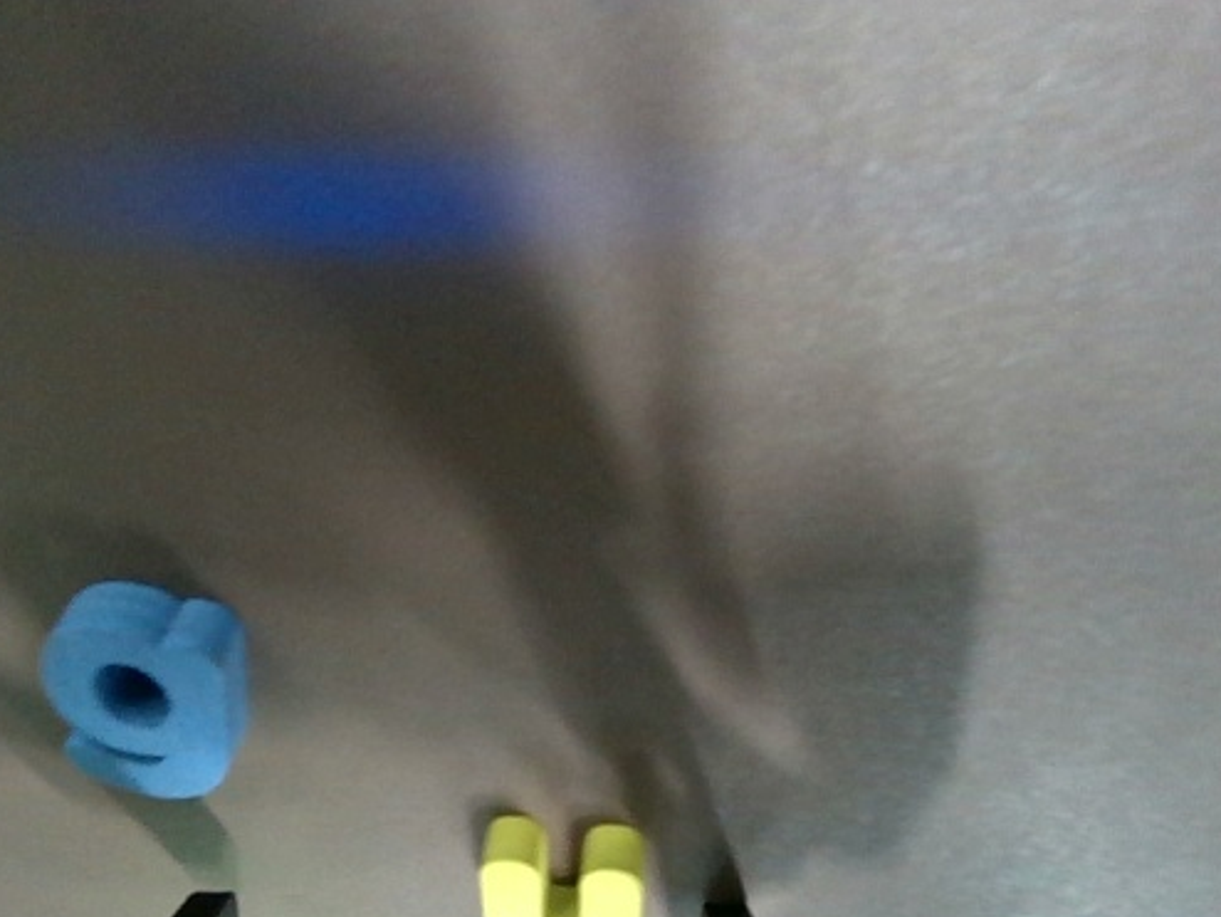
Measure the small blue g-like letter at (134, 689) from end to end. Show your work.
Actual size ≈ 2.4 cm
Edge pixels: (45, 689), (245, 689)
Size in pixels = 245 − 45 = 200 px
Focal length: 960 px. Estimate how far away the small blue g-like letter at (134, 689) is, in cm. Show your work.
Distance = focal length × actual size / size in pixels = 960 × 2.4 / 200 = 11.5 cm
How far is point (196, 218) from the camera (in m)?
0.084
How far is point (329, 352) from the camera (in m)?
0.091
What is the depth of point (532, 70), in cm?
7.3
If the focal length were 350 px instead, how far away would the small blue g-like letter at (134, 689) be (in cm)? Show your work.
Distance = focal length × actual size / size in pixels = 350 × 2.4 / 200 = 4.2 cm
